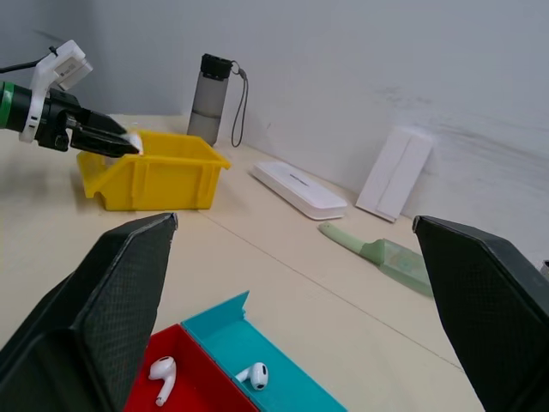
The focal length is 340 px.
3D distance between the point at <245, 312> and the white earbud located at <253, 374> = 10.1 cm.
farther from lens, the white earbud located at <253, 374> or the point at <245, 312> = The point at <245, 312>.
depth order the point at <27, 204> vs the point at <217, 70> - farther = The point at <217, 70>.
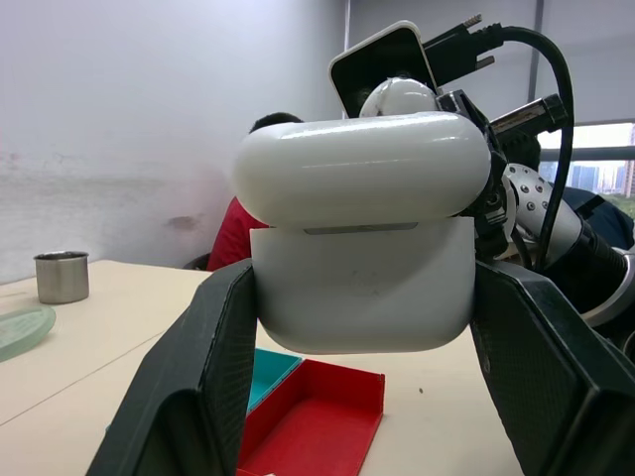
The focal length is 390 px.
3D distance between the point at <253, 246> and the white case located at <361, 248> = 2.6 cm.
